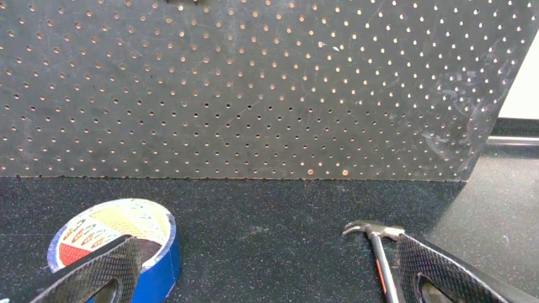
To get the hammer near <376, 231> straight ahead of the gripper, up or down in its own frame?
You'd move down.
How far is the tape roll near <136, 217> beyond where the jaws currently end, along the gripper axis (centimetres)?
Something like 12.3 cm.
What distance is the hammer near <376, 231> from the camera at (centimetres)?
30.4 cm or so.
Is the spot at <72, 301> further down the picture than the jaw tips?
Yes.
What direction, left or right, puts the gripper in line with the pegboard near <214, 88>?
The pegboard near <214, 88>? left.
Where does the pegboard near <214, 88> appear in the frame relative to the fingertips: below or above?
The pegboard near <214, 88> appears above the fingertips in the frame.
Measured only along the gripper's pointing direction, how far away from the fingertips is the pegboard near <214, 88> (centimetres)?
Close to 24.3 cm.
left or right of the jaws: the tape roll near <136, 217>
Left.
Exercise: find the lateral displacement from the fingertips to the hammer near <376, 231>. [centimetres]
Best guess: 11.7 cm to the right.
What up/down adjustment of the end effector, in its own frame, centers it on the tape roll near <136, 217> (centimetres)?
Move the gripper 10.0 cm down.
